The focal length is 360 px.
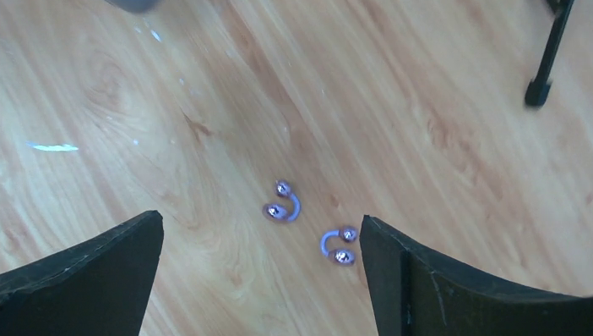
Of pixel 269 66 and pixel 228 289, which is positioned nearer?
pixel 228 289

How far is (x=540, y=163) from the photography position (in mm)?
300

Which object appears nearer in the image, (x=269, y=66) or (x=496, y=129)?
(x=269, y=66)

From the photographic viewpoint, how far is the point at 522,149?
0.299m

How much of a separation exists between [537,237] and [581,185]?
58mm

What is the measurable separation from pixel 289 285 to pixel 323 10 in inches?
8.17

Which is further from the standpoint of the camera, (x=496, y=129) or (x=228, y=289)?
(x=496, y=129)

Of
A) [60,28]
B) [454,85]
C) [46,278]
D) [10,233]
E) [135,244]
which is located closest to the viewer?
[46,278]

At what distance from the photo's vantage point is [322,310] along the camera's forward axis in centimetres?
25.8

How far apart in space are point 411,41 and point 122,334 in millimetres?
279

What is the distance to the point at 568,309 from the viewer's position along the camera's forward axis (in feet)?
0.147

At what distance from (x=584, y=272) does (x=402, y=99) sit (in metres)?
0.200

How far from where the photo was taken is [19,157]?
0.234 meters

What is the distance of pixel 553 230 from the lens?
0.296 m

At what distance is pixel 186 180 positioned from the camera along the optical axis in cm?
25.1

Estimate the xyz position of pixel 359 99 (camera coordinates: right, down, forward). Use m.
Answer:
(0.047, -0.052, 0.280)

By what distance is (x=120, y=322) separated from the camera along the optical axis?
10.6 cm

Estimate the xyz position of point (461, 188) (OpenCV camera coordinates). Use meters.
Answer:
(0.127, 0.016, 0.286)

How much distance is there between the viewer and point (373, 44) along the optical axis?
0.941ft

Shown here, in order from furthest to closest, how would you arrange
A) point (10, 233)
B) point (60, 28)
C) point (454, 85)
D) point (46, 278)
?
1. point (454, 85)
2. point (60, 28)
3. point (10, 233)
4. point (46, 278)

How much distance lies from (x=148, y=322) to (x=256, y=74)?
0.625 ft

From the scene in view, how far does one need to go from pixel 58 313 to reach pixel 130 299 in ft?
0.128

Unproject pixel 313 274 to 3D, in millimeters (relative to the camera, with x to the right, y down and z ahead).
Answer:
(12, 77, 259)
